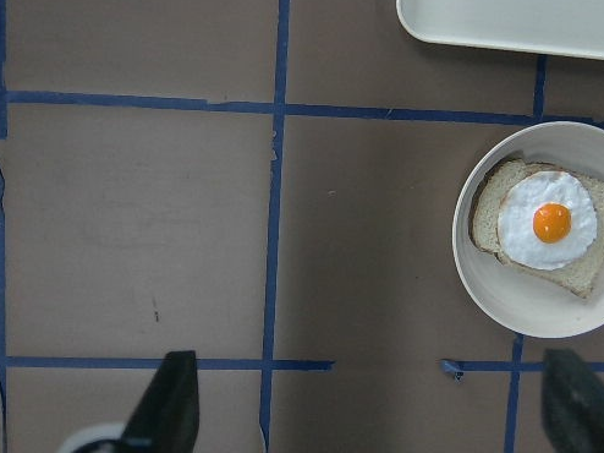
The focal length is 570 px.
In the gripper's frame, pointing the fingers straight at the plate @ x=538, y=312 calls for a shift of 19 cm to the right and 13 cm down.
